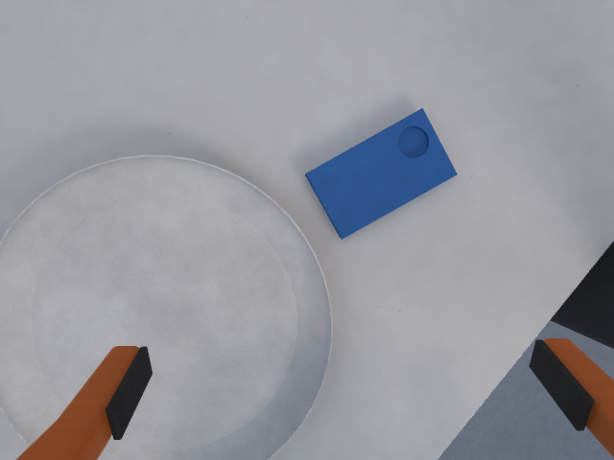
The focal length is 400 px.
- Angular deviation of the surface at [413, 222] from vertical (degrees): 90
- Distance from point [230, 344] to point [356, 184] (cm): 13.5
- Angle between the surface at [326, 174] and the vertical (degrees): 90
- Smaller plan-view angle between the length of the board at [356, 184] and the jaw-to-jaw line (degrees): 28
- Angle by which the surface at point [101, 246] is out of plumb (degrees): 90
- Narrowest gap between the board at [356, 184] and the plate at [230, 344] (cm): 2.2
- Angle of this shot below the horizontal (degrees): 86
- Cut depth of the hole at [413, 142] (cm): 0.4
